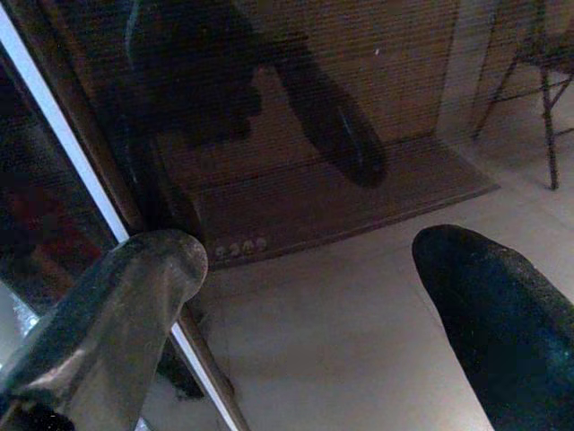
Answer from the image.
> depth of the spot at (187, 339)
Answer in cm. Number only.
13.1
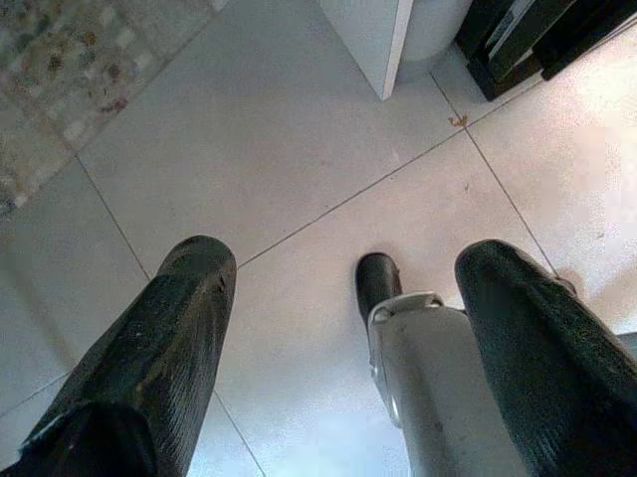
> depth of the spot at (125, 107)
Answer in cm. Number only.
66.0
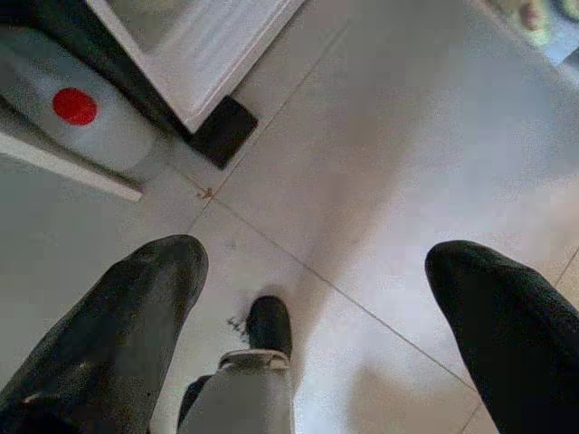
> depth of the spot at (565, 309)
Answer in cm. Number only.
6.4
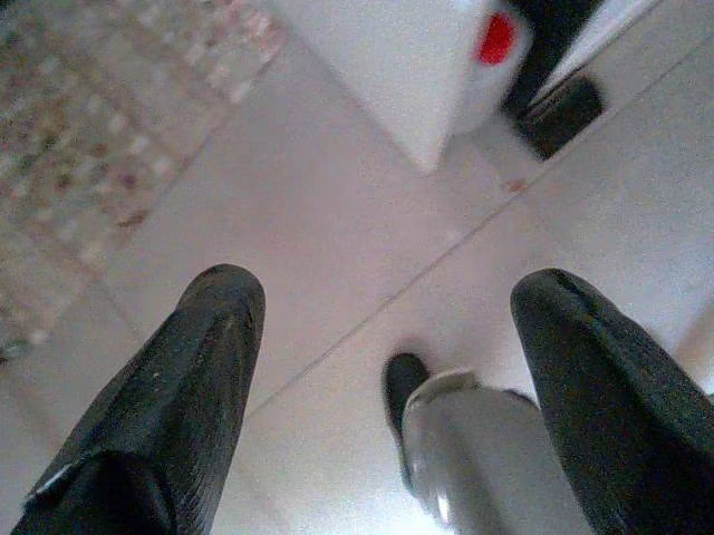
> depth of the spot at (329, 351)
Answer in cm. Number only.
62.9
